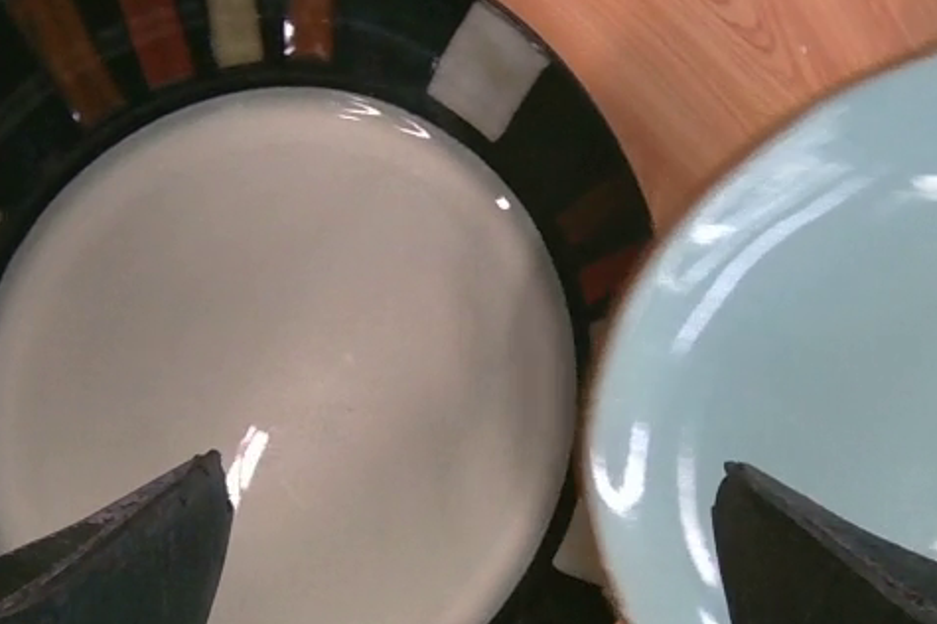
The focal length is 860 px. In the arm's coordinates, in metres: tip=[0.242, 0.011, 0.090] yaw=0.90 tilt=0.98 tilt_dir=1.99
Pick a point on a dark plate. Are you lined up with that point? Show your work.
Dark plate: at (83, 50)
Going straight down, the gripper lands at: (294, 427)
Error right in the image ≈ -0.051 m
Error up in the image ≈ 0.078 m
Image right, in the arm's axes = (cos(yaw), sin(yaw)) = (cos(0.90), sin(0.90)) = (0.622, 0.783)
Image up, in the arm's axes = (-sin(yaw), cos(yaw)) = (-0.783, 0.622)
Move = error right · image right + error up · image up = -0.051 · (0.622, 0.783) + 0.078 · (-0.783, 0.622) = (-0.093, 0.009) m
New position = tip + move = (0.242, 0.011) + (-0.093, 0.009) = (0.149, 0.020) m
Length of the move = √((-0.093)² + 0.009²) = 0.093 m
Lined up (within 0.02 m)? 0.093 ≥ 0.02, so no
